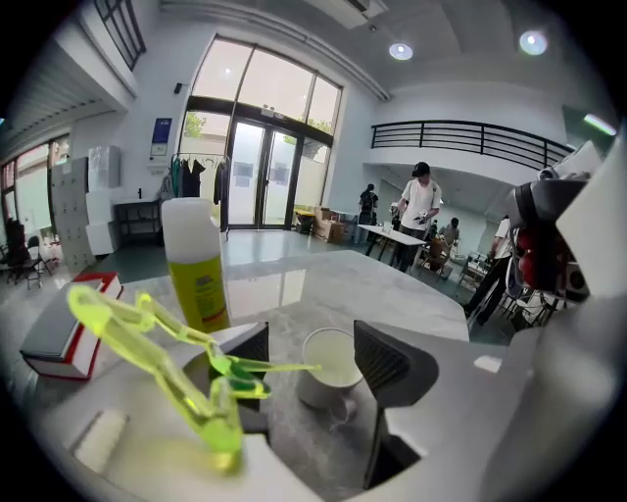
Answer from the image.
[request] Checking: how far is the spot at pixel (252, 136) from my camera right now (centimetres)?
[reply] 246.7 cm.
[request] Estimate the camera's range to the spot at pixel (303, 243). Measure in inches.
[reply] 119.7 in.
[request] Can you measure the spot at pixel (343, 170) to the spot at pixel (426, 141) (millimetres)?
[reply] 2259 mm.
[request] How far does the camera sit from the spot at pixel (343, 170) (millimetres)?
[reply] 3653 mm.
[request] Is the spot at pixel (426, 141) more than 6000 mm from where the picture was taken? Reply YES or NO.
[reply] NO.
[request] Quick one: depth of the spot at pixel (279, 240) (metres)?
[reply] 2.958 m.
